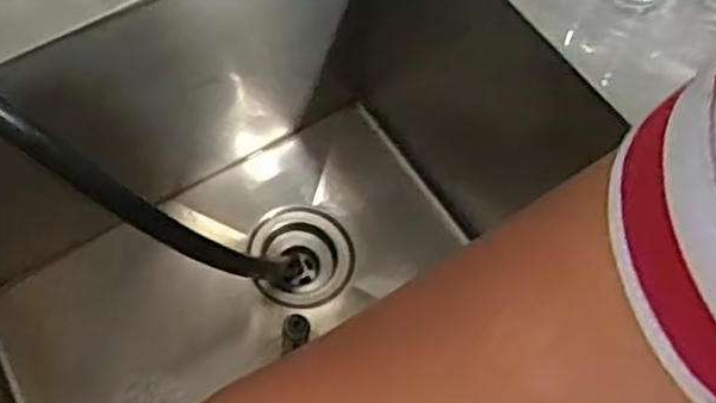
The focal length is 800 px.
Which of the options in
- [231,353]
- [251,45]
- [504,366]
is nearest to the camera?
[504,366]

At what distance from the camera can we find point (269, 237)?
92.2cm

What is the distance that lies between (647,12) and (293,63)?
0.329 m

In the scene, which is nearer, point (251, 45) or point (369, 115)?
point (251, 45)

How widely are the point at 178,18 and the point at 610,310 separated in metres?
0.516

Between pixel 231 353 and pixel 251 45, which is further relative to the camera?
pixel 231 353

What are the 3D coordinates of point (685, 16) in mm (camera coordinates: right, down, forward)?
(251, -148, 663)

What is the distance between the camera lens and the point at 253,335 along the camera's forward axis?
87.2cm

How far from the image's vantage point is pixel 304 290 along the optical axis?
0.932m

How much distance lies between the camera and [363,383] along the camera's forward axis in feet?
0.871

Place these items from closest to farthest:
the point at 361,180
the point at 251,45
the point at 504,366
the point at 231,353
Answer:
the point at 504,366 → the point at 251,45 → the point at 231,353 → the point at 361,180

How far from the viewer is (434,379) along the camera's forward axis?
259mm

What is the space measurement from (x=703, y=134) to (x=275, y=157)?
0.757m

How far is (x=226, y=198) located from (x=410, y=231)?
213 mm

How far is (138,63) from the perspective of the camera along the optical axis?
695 millimetres

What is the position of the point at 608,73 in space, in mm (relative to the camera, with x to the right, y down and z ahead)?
(182, -98, 626)

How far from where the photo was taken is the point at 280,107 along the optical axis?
0.877m

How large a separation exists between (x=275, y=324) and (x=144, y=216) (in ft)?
0.930

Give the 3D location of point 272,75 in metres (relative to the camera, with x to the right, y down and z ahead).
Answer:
(-0.090, -0.131, 0.821)

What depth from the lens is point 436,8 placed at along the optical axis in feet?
2.956

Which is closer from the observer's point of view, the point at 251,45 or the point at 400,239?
the point at 251,45

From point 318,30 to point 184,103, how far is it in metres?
0.155

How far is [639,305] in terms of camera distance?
23.3 centimetres
